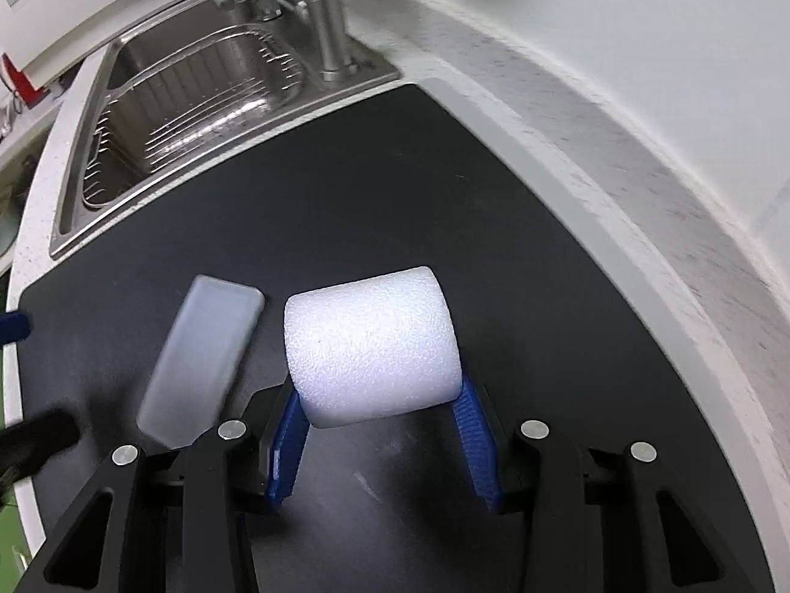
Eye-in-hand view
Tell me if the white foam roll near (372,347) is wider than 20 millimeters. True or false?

True

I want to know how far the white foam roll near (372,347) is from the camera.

98 millimeters

